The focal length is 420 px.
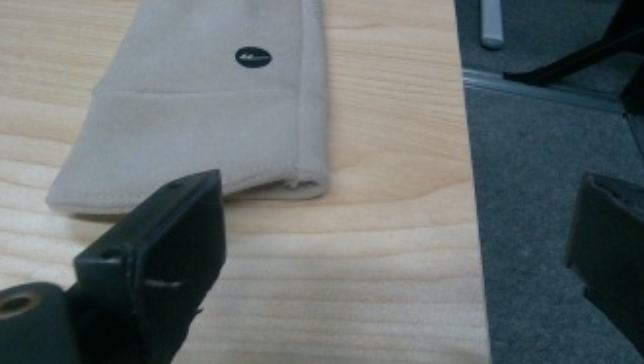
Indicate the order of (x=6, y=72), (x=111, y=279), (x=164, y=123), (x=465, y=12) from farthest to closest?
1. (x=465, y=12)
2. (x=6, y=72)
3. (x=164, y=123)
4. (x=111, y=279)

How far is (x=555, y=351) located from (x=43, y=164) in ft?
2.727

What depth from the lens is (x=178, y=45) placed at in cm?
18.2

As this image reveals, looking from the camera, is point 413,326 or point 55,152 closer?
point 413,326

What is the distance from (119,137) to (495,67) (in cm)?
127.7

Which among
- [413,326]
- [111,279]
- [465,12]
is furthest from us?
[465,12]

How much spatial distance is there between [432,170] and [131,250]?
118 mm

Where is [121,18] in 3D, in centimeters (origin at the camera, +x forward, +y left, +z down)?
(21.9, 10.1, -8.3)

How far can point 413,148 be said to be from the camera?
16.5 cm

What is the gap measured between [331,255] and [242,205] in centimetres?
3.5

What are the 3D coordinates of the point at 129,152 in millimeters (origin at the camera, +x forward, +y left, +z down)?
(147, 64, -10)

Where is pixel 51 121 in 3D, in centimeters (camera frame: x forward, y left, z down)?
(16.9, 10.3, -2.3)

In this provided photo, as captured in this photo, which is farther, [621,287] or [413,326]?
[413,326]

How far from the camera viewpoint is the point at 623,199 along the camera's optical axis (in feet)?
0.241

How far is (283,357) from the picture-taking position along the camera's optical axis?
0.113 metres

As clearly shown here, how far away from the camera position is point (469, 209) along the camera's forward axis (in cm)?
14.8

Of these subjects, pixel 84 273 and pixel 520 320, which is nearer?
pixel 84 273

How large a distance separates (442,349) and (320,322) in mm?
35

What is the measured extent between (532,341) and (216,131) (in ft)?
2.567

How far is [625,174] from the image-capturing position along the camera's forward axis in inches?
39.48

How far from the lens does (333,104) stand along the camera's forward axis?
0.181 meters

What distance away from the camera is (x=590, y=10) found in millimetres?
1527

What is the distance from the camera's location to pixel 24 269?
0.129 m
